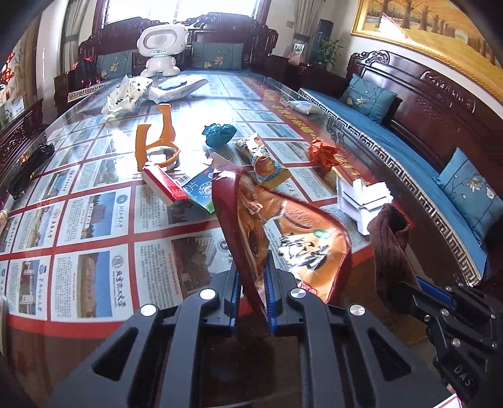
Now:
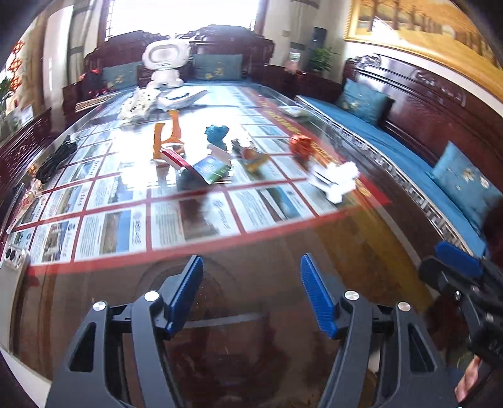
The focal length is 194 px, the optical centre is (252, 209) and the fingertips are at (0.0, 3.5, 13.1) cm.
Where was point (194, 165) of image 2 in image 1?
[190, 182]
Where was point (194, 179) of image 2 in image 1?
[190, 206]
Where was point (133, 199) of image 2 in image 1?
[112, 234]
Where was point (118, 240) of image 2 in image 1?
[96, 298]
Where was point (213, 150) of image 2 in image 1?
[214, 158]
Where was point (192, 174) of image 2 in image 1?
[185, 199]
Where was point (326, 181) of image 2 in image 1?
[355, 205]
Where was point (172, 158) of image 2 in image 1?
[154, 178]
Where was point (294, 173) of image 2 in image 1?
[318, 194]
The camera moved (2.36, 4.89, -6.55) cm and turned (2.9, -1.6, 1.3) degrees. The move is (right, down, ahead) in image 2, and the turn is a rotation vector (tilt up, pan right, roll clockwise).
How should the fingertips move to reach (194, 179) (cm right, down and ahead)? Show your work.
Match in image 1: (190, 206)
Lens distortion: small
With the camera's turn undone = (190, 206) rotated by (-2.9, 1.6, -1.3) degrees = (196, 217)
Parallax in y = 217 - 179 = 38 px
Pixels from centre = 217 - 209 = 8 px
Depth = (focal length * move down - pixels from centre * move ahead) / parallax = (194 * 4.89 - 8 * (-6.55)) / 38 = (948.66 - (-52.4)) / 38 = 1001.06 / 38 = 26.3 cm
Right of the camera ≈ -8.3 cm
Down from the camera ≈ -4.2 cm
From the fingertips = (right, down, depth) - fingertips = (-8.3, -4.2, 26.3) - (0.0, 3.5, 13.1) = (-8.3, -7.7, 13.2) cm
Would the fingertips close on that exact spot? no
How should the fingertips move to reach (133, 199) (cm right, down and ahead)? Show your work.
Match in image 1: (112, 234)
Lens distortion: too large to triangulate
Estimated depth ≈ 22.0 cm
Right of the camera ≈ -15.6 cm
Down from the camera ≈ -1.3 cm
From the fingertips = (right, down, depth) - fingertips = (-15.6, -1.3, 22.0) - (0.0, 3.5, 13.1) = (-15.6, -4.8, 8.9) cm
Would the fingertips close on that exact spot? no
